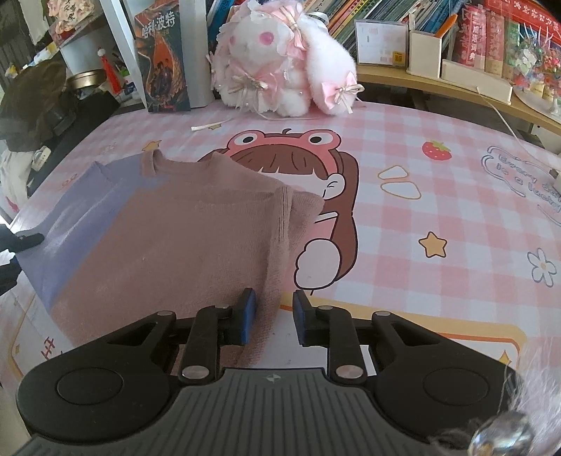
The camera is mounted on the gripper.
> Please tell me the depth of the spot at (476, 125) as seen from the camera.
about 269 mm
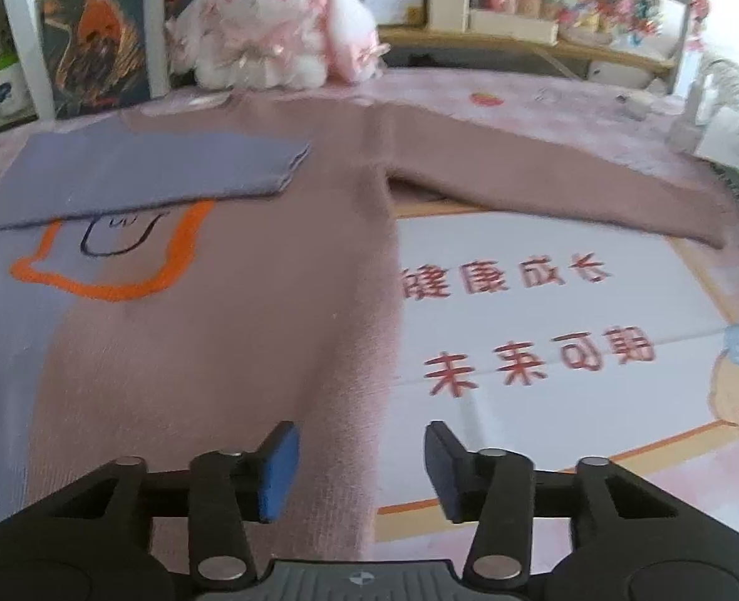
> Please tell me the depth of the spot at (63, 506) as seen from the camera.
about 65 mm
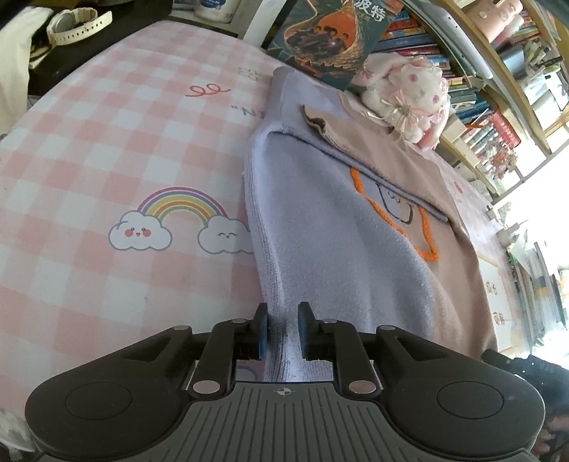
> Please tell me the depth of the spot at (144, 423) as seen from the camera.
about 43 mm
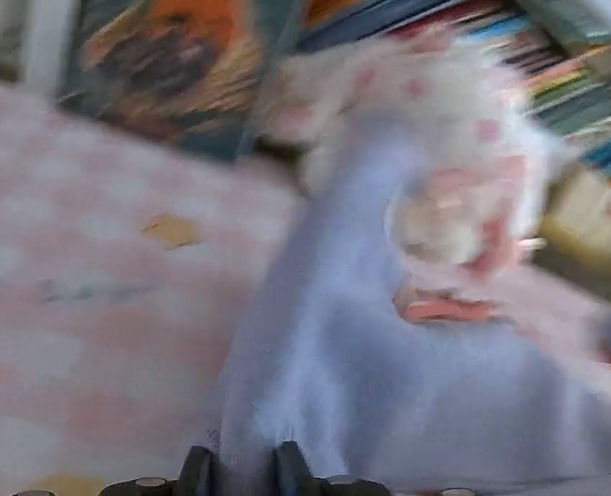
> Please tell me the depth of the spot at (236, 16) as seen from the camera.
about 366 mm
